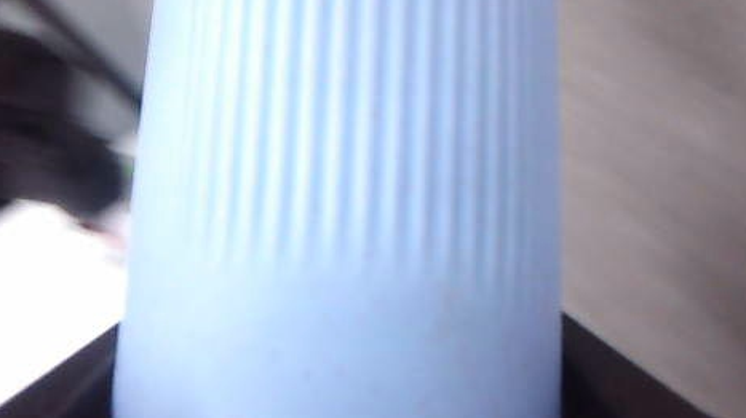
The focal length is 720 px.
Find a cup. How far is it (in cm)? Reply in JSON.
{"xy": [345, 174], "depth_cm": 7.4}
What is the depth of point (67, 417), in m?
0.079
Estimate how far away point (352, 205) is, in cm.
7.3
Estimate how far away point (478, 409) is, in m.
0.073
